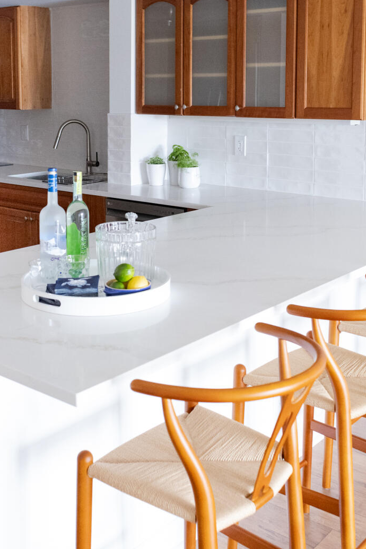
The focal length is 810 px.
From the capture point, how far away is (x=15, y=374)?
5.61 ft

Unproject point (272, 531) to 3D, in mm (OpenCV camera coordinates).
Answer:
(300, 864, 2732)

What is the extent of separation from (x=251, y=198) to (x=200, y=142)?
2.23 ft

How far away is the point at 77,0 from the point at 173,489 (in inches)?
167

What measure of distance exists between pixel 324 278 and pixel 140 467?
1.06 m

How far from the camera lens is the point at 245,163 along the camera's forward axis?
15.4 ft

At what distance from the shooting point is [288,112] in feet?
13.5

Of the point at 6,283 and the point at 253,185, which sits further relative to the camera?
the point at 253,185

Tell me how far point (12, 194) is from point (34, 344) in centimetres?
372

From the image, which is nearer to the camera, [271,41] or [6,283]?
[6,283]

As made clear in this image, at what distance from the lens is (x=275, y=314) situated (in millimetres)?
3019

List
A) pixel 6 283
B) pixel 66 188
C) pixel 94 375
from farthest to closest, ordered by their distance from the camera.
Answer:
pixel 66 188 → pixel 6 283 → pixel 94 375

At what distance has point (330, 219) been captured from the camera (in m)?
3.72

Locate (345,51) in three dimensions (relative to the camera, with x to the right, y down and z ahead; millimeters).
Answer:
(770, -1066, 3907)

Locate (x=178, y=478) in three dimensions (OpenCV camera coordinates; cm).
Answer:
(-1, 44, 173)

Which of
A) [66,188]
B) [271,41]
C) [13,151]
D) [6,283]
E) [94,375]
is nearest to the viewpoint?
[94,375]

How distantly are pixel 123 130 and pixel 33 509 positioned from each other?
10.4 feet

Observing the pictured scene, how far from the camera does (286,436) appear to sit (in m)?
1.76

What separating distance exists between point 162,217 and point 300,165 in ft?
2.73

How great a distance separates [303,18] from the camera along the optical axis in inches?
157

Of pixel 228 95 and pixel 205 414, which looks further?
pixel 228 95

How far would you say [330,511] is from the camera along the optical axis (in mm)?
2220

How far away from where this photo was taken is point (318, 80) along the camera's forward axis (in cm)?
401
